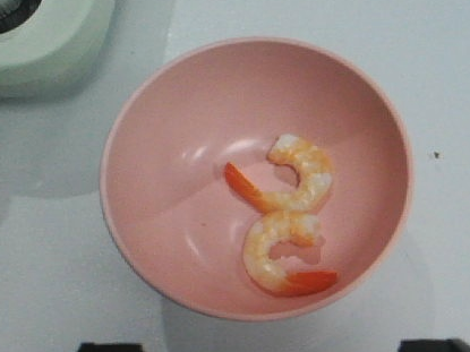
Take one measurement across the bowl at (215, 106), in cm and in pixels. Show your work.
True size ≈ 13.2 cm
Edges: (100, 171), (410, 187)
Apparent size = √((410 − 100)² + (187 − 171)²) = 310 px
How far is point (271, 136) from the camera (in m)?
0.295
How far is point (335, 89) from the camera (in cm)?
26.8
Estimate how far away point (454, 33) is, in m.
0.332
